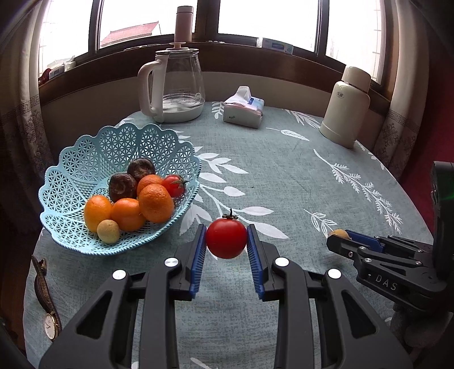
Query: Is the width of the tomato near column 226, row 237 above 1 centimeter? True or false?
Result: true
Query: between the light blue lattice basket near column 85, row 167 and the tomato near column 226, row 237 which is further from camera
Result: light blue lattice basket
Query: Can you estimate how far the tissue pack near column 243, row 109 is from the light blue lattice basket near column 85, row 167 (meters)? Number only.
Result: 0.353
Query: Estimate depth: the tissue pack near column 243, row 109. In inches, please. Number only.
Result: 15.3
